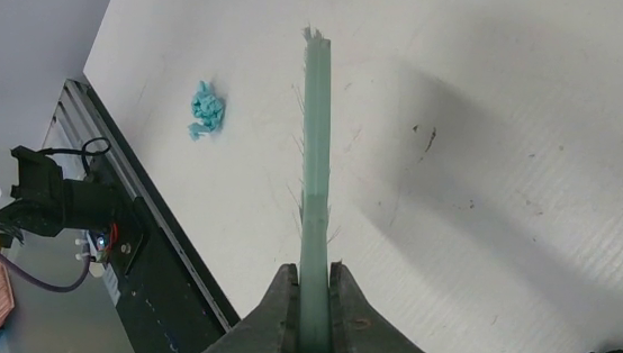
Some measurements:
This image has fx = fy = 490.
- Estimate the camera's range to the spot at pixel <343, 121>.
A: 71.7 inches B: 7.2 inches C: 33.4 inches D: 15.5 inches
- D
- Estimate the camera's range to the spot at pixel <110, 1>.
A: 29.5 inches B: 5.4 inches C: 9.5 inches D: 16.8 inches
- A
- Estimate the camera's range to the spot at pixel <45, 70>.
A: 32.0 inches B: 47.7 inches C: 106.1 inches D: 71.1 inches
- A
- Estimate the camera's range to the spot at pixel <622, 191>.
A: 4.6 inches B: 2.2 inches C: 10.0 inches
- C
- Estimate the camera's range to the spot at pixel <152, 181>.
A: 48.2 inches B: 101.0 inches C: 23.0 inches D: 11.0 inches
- C
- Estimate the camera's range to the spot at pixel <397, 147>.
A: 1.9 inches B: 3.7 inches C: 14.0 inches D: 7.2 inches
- C
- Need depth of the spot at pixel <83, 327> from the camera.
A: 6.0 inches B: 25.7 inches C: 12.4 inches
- B
